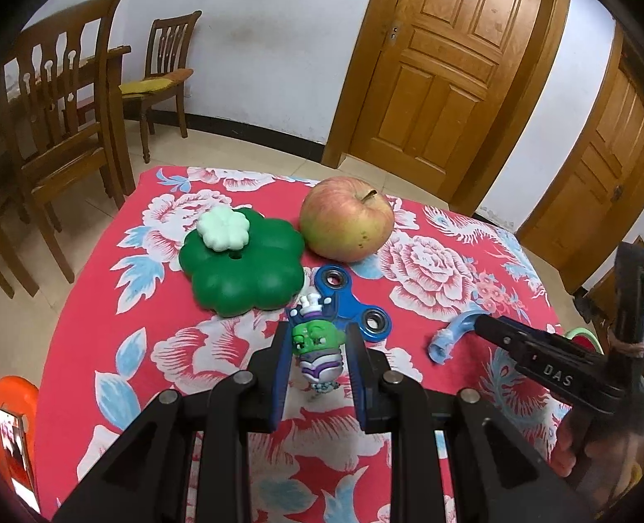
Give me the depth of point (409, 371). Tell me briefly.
Along the camera's viewing axis, point (409, 371) is 163 millimetres out.

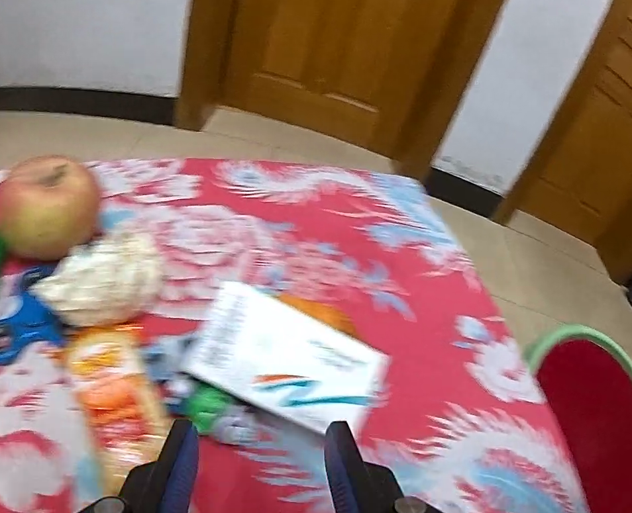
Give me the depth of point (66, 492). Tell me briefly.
Along the camera's viewing axis, point (66, 492) is 138 millimetres out.

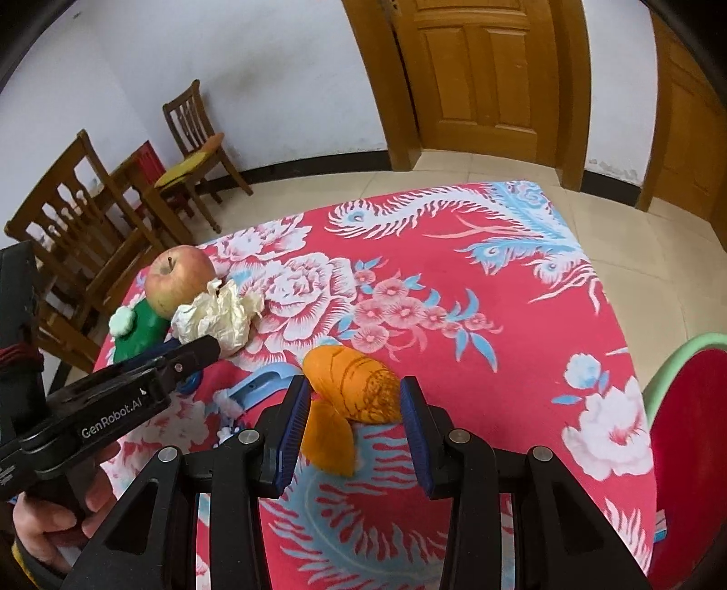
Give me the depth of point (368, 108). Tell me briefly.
Along the camera's viewing axis, point (368, 108) is 1088 millimetres out.

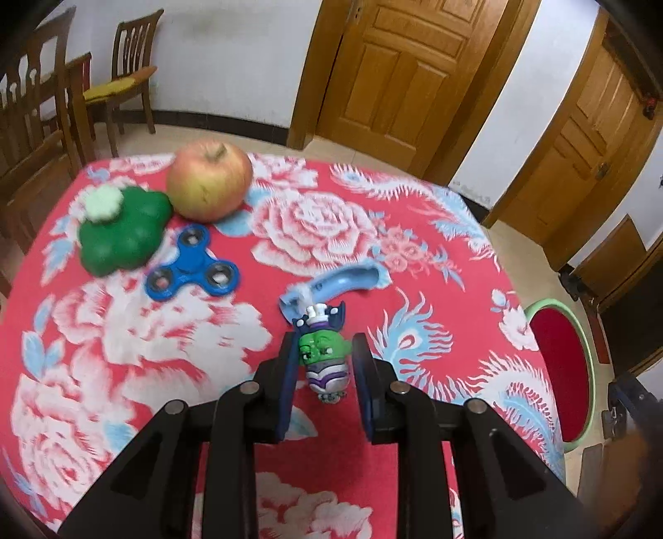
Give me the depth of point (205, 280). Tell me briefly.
Along the camera's viewing axis, point (205, 280) is 163 millimetres out.

